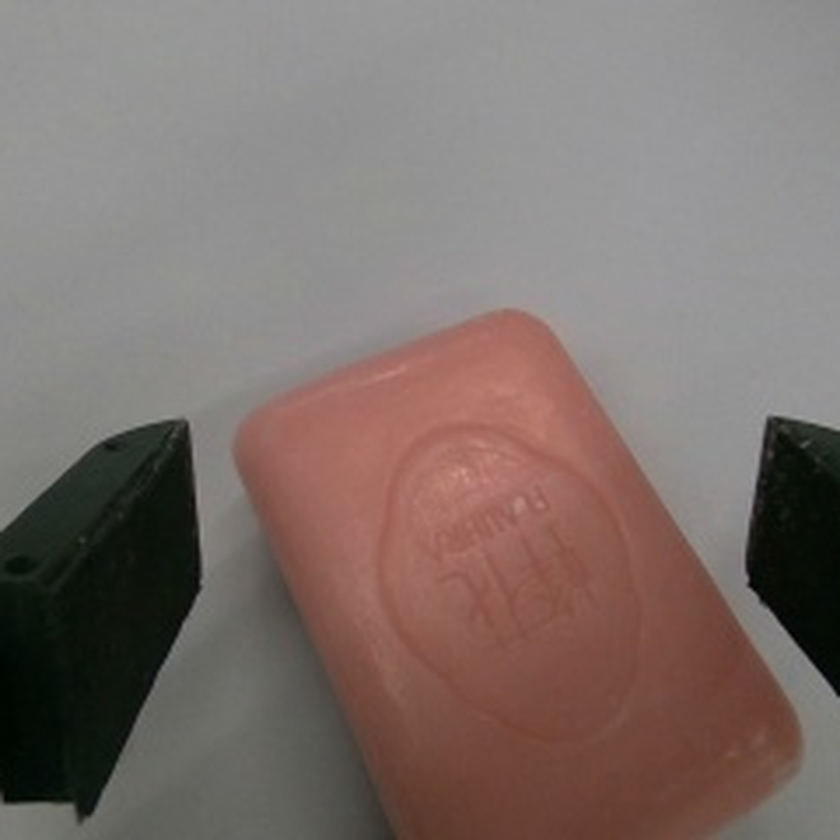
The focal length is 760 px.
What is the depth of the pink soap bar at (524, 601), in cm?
10.3
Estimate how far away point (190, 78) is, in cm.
16.9
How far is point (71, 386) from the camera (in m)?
0.139
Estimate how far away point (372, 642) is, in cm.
9.8
